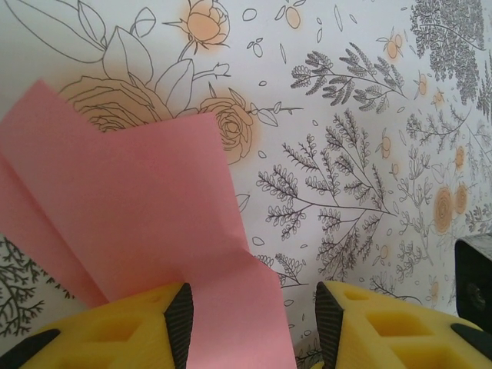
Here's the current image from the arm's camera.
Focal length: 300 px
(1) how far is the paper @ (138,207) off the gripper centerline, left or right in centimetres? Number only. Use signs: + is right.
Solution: -3.6
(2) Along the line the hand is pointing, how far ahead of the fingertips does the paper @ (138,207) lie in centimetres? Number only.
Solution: 1.1
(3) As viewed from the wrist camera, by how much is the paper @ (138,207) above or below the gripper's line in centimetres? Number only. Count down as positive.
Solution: -2.5
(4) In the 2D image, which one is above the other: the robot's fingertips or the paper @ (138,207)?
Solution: the paper @ (138,207)
